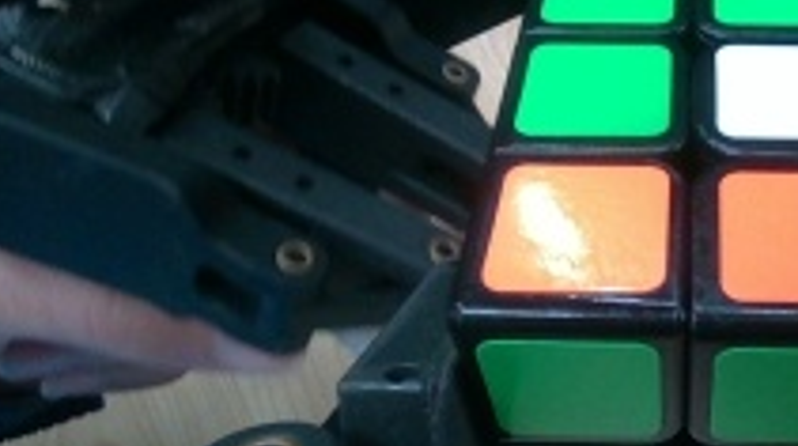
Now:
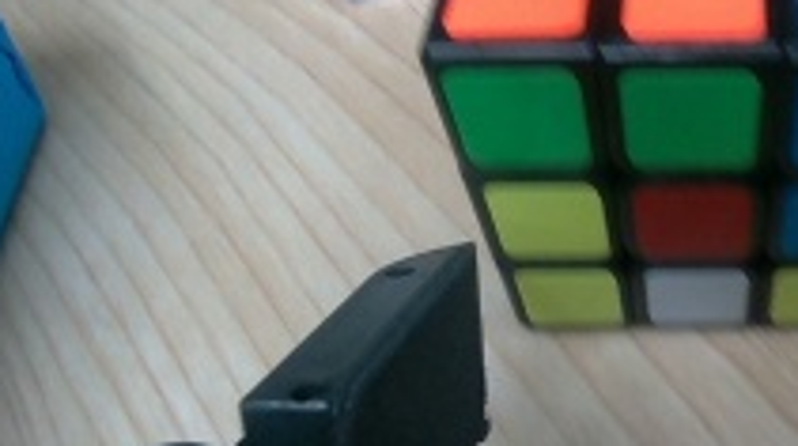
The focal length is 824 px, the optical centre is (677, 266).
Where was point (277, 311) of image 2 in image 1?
out of view
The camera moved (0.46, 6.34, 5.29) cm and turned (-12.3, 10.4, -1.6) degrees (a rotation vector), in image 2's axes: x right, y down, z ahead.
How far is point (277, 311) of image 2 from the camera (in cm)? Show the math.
In image 1: out of view, so can't triangulate
Depth ≈ 13.1 cm
